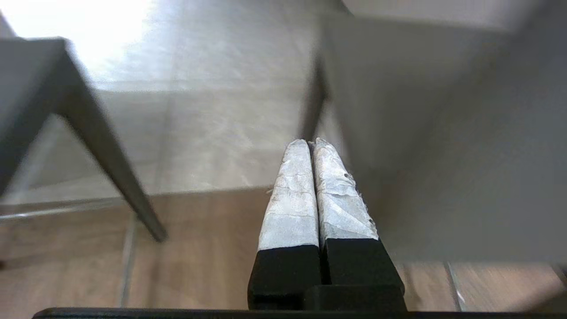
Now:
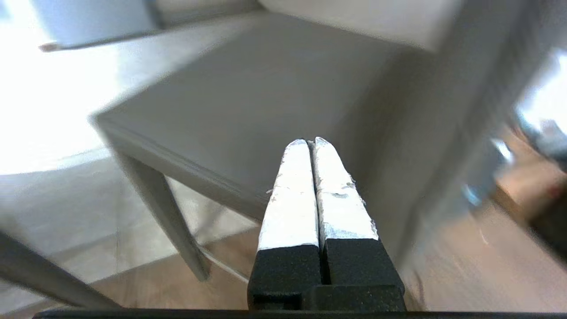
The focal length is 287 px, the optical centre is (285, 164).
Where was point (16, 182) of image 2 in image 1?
hidden
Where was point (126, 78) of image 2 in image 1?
[189, 26]
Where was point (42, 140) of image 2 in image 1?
[105, 64]
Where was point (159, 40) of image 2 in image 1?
out of view
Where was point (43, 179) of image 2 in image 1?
[101, 99]
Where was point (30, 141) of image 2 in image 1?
[94, 62]
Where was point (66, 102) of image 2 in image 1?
[130, 34]
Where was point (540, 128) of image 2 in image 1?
out of view
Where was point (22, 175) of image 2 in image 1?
hidden
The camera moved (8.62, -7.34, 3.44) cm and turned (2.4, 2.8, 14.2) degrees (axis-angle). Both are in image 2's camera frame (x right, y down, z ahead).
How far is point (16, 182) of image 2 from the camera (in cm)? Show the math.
Match in image 1: hidden, so can't triangulate
Depth ≈ 101.5 cm
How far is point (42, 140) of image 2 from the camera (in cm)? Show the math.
Match in image 1: (105, 64)
Lens distortion: too large to triangulate
Depth ≈ 117.0 cm
